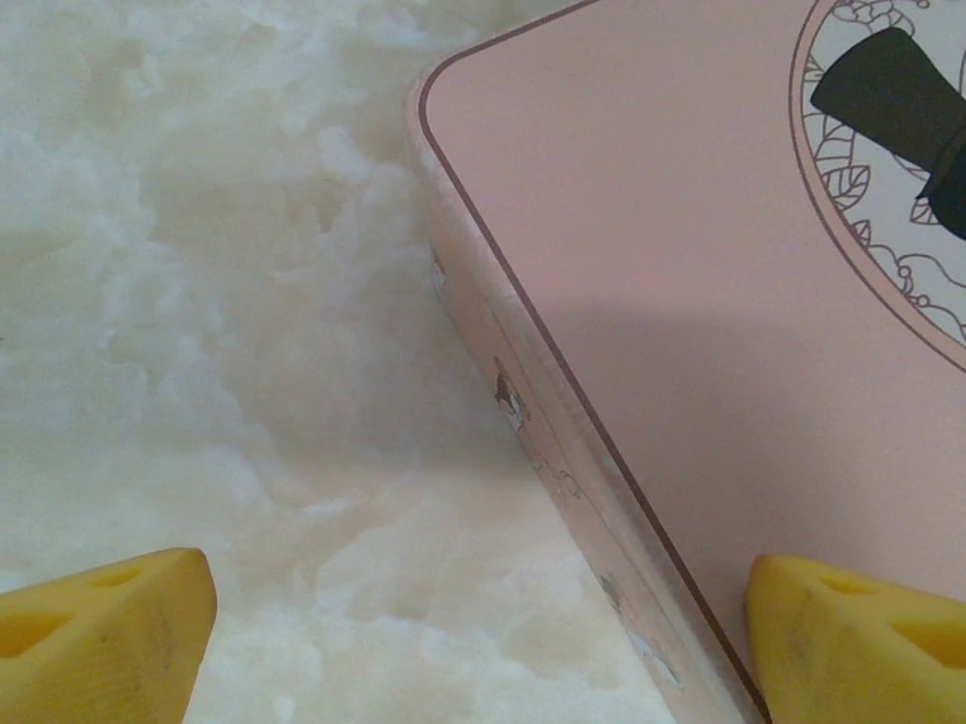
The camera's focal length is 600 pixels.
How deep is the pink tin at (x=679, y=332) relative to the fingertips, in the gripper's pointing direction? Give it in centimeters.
3.1
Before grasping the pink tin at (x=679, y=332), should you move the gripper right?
yes
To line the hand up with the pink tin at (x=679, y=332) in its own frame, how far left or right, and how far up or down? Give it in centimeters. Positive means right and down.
(3.7, -3.0)
